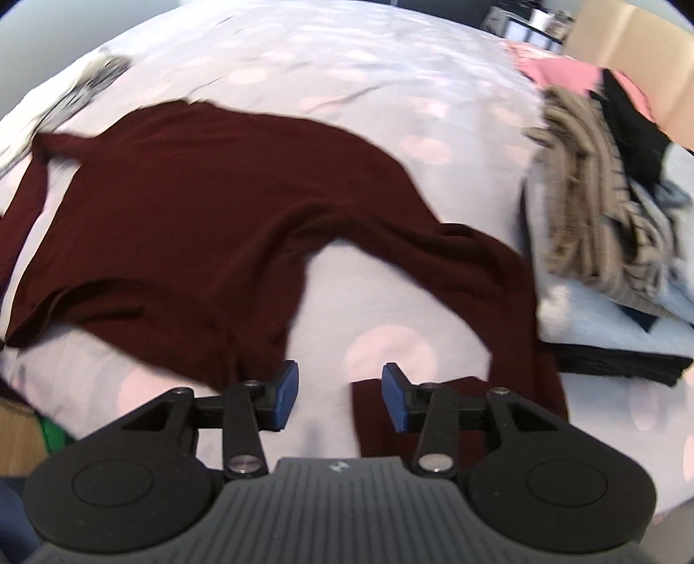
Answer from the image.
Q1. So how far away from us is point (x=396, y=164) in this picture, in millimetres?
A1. It's about 347 millimetres away.

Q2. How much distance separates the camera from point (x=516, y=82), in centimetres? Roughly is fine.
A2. Maybe 64 centimetres.

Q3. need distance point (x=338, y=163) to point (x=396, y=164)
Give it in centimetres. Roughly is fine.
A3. Close to 7 centimetres.

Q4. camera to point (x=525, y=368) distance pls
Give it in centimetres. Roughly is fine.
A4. Looks like 23 centimetres.

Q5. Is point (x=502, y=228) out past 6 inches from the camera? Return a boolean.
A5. True

